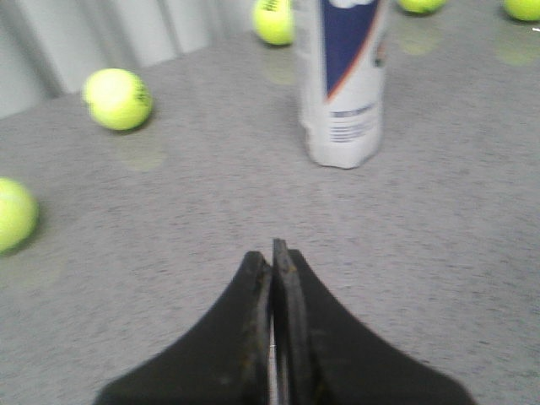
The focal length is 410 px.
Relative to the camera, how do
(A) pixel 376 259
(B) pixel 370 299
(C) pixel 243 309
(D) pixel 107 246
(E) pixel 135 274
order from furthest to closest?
(D) pixel 107 246 > (E) pixel 135 274 > (A) pixel 376 259 > (B) pixel 370 299 > (C) pixel 243 309

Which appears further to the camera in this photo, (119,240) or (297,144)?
(297,144)

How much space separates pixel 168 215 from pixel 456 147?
10.87 inches

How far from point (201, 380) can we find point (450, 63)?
0.508m

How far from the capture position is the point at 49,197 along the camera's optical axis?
0.425 meters

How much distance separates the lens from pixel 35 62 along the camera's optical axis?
0.532 metres

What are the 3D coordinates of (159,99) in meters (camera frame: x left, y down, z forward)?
(0.141, -0.106, 0.524)

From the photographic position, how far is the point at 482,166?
1.211ft

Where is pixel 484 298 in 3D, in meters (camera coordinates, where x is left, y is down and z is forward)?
(-0.147, 0.079, 0.287)

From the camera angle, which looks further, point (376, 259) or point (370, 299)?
point (376, 259)

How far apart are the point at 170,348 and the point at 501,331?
270 millimetres

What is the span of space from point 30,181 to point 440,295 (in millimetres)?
414

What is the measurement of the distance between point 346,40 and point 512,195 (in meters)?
0.189

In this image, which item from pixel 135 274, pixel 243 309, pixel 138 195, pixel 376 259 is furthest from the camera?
pixel 138 195

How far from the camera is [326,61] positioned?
311 millimetres

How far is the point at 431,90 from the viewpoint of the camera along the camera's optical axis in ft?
1.495

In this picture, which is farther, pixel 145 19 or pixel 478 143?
pixel 145 19

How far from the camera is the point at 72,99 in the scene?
0.554m

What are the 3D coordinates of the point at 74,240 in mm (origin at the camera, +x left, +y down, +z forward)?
(179, 52, 379)

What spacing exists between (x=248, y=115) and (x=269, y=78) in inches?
3.01

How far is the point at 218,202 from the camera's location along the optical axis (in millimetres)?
386

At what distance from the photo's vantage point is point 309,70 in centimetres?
32.4

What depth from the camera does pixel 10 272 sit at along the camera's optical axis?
0.365 m
